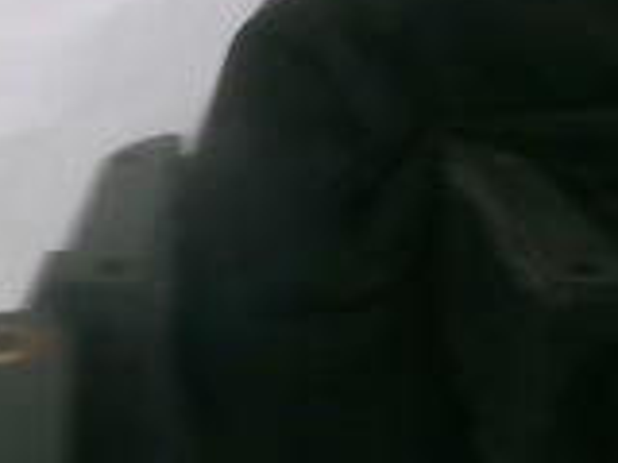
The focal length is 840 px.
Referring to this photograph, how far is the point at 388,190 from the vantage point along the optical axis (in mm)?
95

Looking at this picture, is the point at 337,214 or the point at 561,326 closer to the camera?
the point at 561,326

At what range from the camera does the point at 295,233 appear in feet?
0.300

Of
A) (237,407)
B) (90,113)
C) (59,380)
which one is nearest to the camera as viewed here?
(59,380)

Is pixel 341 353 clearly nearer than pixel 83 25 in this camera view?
Yes

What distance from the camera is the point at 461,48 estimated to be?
0.097 meters

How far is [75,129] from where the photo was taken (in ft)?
0.362

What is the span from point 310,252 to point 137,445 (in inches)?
1.18

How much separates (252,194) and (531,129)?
0.033 metres

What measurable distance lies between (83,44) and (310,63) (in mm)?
37

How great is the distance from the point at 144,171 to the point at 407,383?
0.036m

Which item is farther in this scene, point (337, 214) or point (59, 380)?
point (337, 214)

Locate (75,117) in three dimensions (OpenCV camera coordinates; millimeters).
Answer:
(-32, -15, 111)

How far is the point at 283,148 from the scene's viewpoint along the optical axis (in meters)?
0.093

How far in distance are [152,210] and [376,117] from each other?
2.9 centimetres

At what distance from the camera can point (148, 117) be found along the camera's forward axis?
113 millimetres

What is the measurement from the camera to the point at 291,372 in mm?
89

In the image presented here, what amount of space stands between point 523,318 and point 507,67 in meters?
0.035

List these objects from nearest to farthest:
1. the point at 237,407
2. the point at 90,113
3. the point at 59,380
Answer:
the point at 59,380 → the point at 237,407 → the point at 90,113

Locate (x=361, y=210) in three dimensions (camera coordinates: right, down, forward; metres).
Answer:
(0.006, -0.002, 0.093)

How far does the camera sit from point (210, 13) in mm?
118

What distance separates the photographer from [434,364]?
9.2cm

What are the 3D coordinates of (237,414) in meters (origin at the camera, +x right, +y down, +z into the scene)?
(-0.008, 0.019, 0.088)
